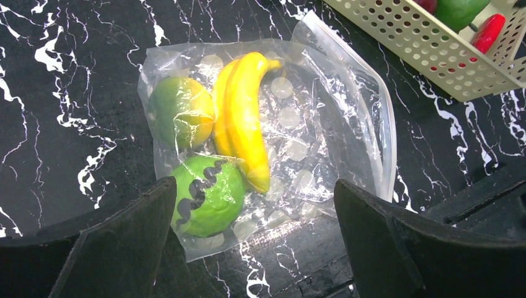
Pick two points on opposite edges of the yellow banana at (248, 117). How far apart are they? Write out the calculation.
Real span ≈ 13.2 cm
Edges: (243, 173), (255, 52)
Span in the image = √((255 - 243)² + (173 - 52)²) = 122 px
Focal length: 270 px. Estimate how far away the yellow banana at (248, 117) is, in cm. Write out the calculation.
Distance = focal length · real span / span in the image = 270 · 13.2 / 122 = 29.2 cm
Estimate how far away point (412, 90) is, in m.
0.385
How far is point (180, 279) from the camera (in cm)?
29.4
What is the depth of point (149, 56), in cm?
29.5
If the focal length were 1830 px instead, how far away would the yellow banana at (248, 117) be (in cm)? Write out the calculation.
Distance = focal length · real span / span in the image = 1830 · 13.2 / 122 = 198.0 cm
